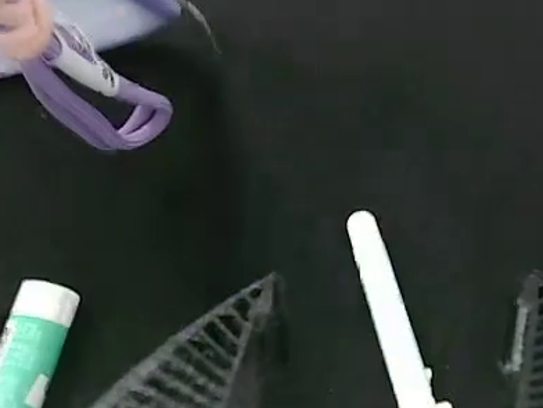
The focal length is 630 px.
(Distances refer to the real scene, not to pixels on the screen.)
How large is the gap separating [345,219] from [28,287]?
0.116 metres

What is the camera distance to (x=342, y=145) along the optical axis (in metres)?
0.250

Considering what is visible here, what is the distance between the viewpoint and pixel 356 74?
0.862 feet

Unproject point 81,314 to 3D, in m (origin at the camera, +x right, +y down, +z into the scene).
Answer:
(-0.069, 0.040, 0.239)

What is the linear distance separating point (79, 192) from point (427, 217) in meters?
0.138

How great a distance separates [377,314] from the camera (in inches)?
8.58

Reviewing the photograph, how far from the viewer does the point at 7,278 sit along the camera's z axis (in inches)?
9.84

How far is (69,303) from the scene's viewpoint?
0.765 feet

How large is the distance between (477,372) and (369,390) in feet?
0.122

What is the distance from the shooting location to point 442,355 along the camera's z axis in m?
0.213

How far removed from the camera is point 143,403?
0.096 m

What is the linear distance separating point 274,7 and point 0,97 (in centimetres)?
12.6

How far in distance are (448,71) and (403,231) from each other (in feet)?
0.243

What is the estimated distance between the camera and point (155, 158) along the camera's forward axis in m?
0.261

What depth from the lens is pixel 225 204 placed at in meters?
0.248

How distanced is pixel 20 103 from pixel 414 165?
17.1cm

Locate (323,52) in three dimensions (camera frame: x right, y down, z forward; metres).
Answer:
(0.022, -0.066, 0.269)

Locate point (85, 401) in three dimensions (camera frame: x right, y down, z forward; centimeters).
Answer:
(-6.4, 6.8, 22.7)

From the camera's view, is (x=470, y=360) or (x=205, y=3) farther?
(x=205, y=3)
